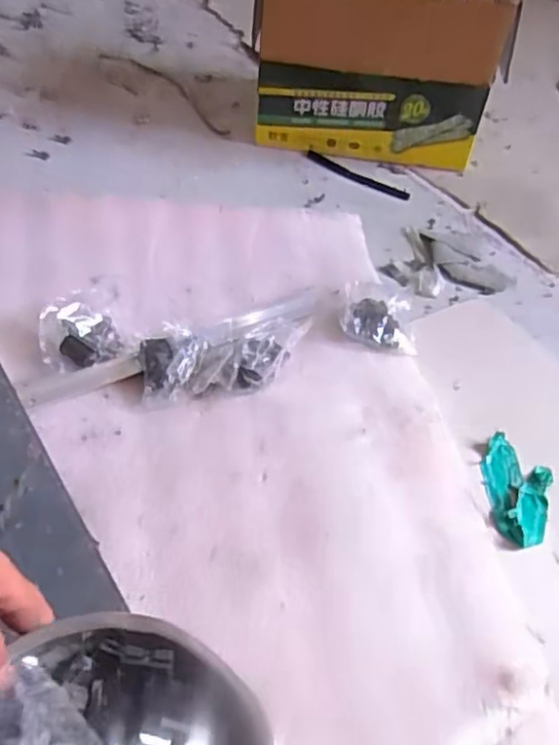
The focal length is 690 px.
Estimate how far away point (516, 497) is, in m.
0.614
